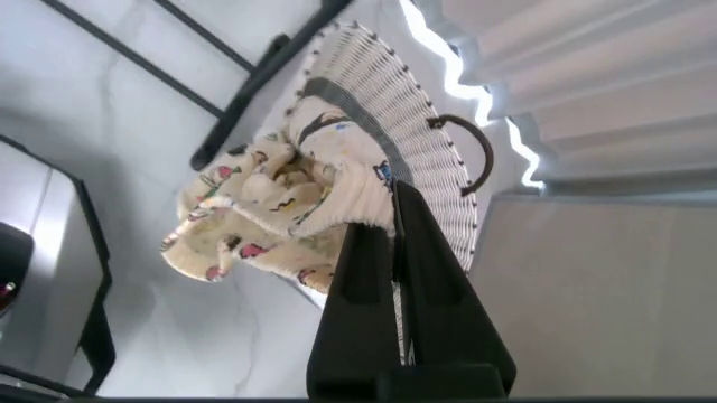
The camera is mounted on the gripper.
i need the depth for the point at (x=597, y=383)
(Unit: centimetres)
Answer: The estimated depth of the point at (x=597, y=383) from the camera is 88.3 cm.
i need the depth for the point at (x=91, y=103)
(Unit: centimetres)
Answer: The estimated depth of the point at (x=91, y=103) from the camera is 71.0 cm.
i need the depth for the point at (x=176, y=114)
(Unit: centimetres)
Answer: The estimated depth of the point at (x=176, y=114) from the camera is 79.2 cm.
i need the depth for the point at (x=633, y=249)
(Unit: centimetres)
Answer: The estimated depth of the point at (x=633, y=249) from the camera is 98.1 cm.
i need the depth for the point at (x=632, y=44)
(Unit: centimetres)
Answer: The estimated depth of the point at (x=632, y=44) from the camera is 90.0 cm.
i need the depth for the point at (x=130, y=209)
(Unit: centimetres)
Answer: The estimated depth of the point at (x=130, y=209) from the camera is 74.2 cm.
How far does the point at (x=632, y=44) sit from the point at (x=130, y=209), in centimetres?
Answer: The segment joining the point at (x=130, y=209) and the point at (x=632, y=44) has a length of 124.0 cm.
